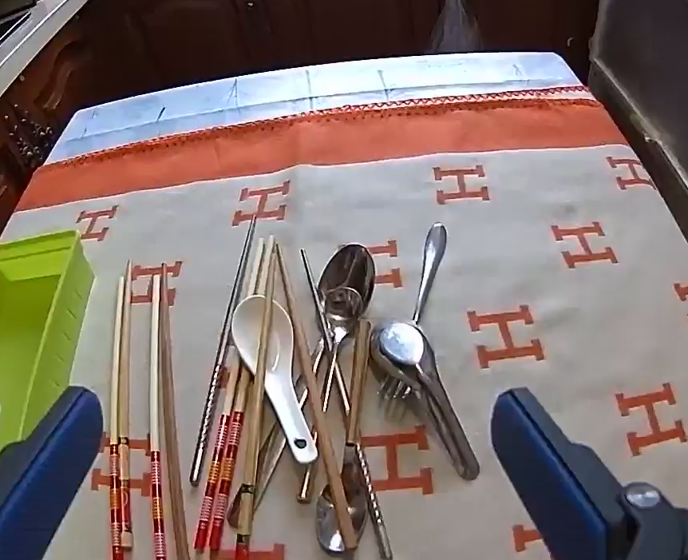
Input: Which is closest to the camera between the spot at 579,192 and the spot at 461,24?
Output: The spot at 579,192, it seems.
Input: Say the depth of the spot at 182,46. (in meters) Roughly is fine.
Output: 0.93 m or so.
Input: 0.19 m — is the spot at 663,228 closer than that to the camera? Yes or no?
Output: No.
